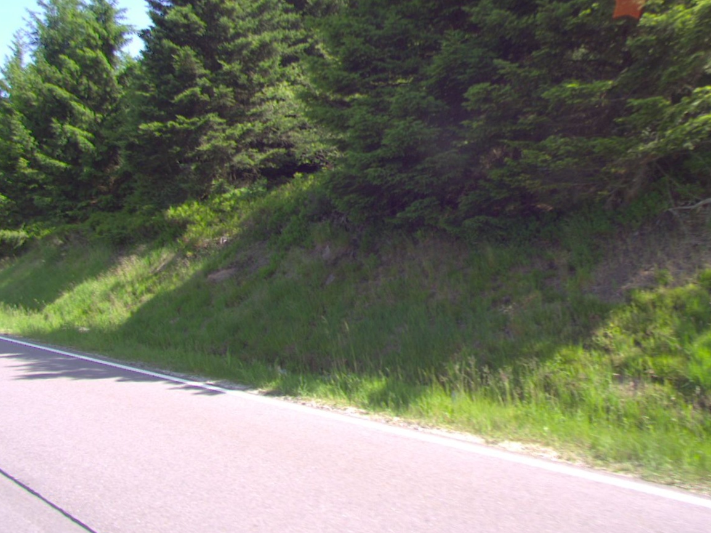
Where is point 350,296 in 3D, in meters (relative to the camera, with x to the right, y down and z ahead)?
(-0.08, 0.54, 11.20)

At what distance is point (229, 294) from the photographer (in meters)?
13.9

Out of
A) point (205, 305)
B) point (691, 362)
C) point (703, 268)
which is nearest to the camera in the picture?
point (691, 362)

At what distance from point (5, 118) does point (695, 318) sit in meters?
31.9

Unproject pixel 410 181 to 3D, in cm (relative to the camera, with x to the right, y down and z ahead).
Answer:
(91, -136, 1009)

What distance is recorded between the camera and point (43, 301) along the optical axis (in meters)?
21.1

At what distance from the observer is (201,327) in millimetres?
13374

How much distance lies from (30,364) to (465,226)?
7487 mm

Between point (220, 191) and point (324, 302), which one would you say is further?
point (220, 191)

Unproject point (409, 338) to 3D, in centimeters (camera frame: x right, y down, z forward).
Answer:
(84, 106, 933)

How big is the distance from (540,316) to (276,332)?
5094mm

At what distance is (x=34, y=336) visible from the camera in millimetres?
14758

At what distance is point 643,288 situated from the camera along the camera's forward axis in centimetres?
762

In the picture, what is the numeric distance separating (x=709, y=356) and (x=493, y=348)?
2655 millimetres

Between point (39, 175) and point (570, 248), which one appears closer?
point (570, 248)

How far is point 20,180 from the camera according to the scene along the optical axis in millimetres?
30205

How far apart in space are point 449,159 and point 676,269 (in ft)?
12.4

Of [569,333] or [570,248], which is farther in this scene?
[570,248]

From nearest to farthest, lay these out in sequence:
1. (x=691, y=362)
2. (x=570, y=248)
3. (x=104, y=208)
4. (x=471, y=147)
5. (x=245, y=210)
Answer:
(x=691, y=362), (x=570, y=248), (x=471, y=147), (x=245, y=210), (x=104, y=208)

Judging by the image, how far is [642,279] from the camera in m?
7.78

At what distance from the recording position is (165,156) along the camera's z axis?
20869 millimetres

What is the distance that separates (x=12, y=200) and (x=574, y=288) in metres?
30.0

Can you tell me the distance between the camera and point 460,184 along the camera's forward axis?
1025 centimetres
